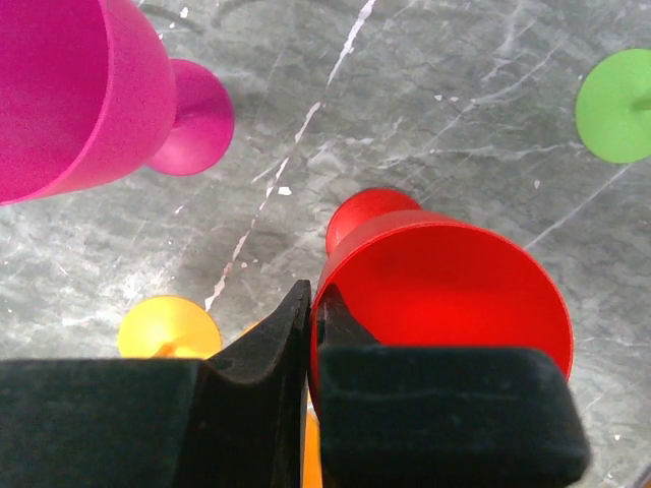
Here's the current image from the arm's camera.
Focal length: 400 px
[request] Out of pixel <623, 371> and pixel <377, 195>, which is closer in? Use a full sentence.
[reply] Comparing how far pixel <623, 371> and pixel <377, 195> are from the camera, the nearer is pixel <377, 195>.
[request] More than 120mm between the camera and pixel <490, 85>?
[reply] Yep
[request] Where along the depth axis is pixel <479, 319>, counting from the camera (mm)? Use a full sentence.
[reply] Along the camera's viewing axis, pixel <479, 319> is 155mm out.
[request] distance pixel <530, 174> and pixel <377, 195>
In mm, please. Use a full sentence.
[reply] From pixel <530, 174> to pixel <377, 195> it is 111mm.
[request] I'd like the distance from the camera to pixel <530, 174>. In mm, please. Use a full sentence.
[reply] The estimated depth of pixel <530, 174> from the camera is 279mm.
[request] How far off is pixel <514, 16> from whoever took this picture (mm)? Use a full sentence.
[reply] The z-distance from the camera to pixel <514, 16> is 258mm.
